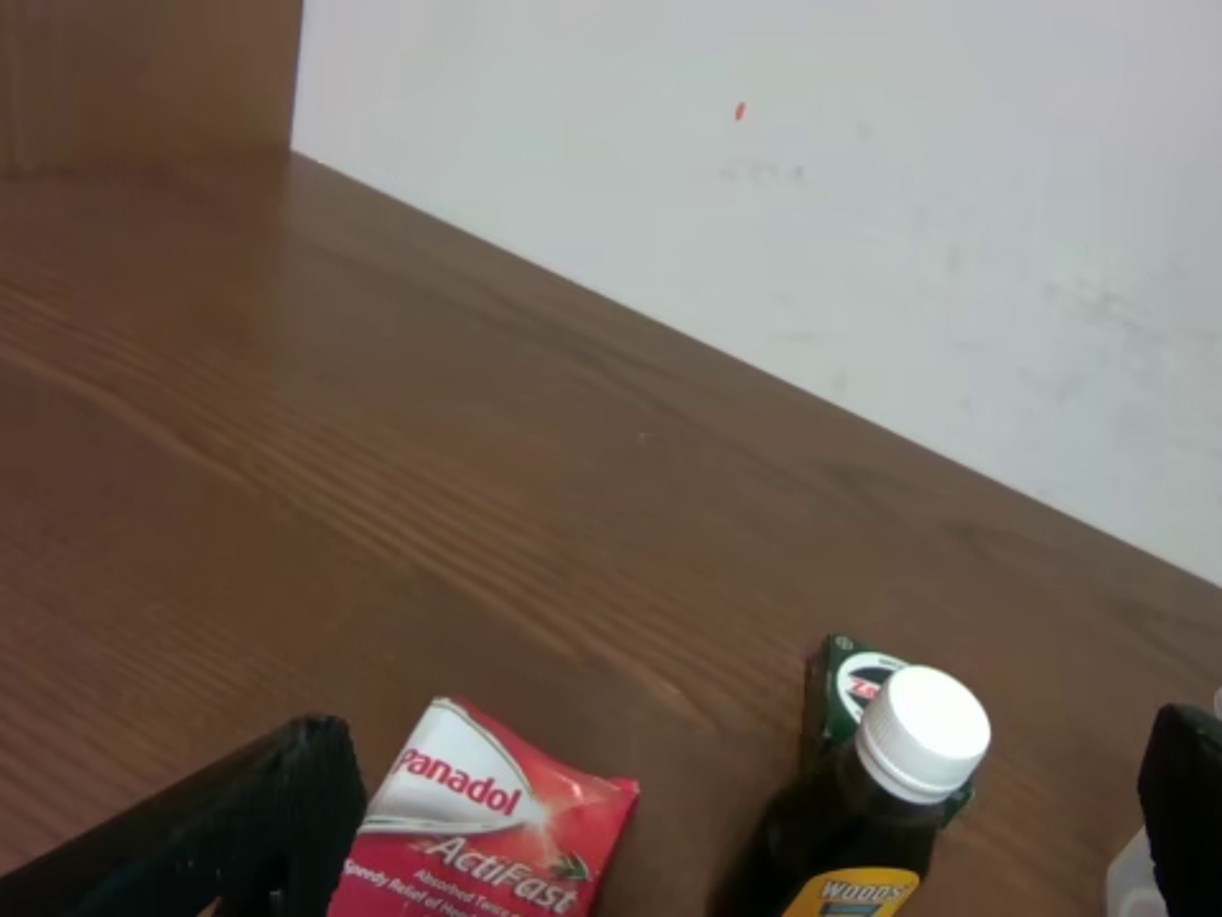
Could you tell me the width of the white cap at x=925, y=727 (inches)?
1.1 in
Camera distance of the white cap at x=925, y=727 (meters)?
0.204 m
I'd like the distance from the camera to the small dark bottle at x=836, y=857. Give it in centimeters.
21.7 cm
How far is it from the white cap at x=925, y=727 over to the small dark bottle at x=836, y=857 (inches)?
1.8 in
